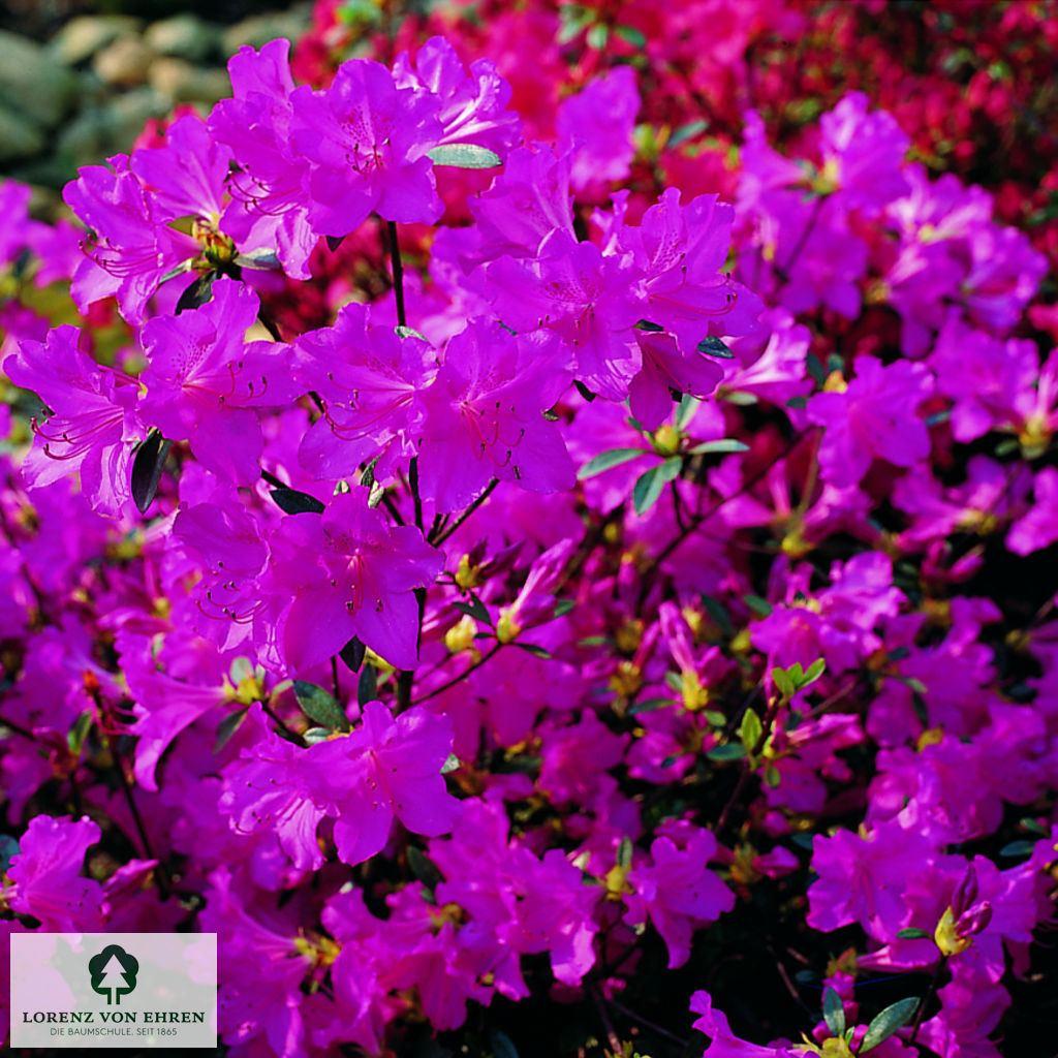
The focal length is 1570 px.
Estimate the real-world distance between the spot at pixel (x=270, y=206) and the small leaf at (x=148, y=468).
About 3.4 inches apart.
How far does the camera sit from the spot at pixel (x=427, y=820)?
Maybe 19.1 inches.
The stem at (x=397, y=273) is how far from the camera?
The camera is 19.2 inches from the stem at (x=397, y=273).
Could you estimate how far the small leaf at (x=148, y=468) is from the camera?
That's 18.5 inches.
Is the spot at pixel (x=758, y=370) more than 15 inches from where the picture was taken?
yes
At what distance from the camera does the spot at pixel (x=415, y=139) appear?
The depth is 18.3 inches.
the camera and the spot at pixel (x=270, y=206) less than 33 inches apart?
yes
